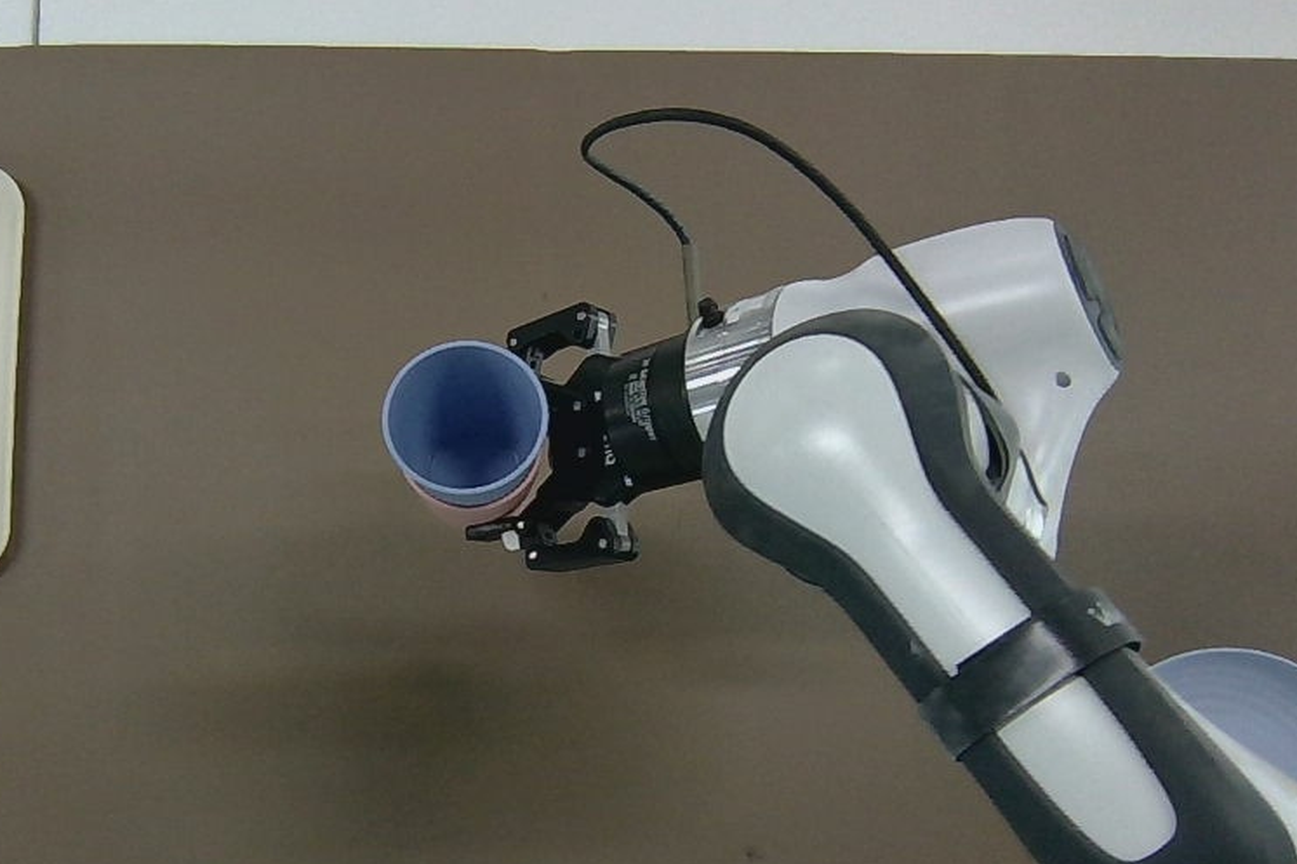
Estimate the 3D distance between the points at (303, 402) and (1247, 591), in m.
0.695
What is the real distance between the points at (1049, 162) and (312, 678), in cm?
66.3
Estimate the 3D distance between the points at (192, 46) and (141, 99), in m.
0.056
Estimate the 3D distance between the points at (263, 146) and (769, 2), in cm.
40.1
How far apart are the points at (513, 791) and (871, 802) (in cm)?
25.3
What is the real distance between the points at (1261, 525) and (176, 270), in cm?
80.9
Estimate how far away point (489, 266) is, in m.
0.883
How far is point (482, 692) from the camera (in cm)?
84.7
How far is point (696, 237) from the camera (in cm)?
89.1
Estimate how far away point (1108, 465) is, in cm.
87.2
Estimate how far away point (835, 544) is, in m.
0.410
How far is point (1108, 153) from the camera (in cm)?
88.9
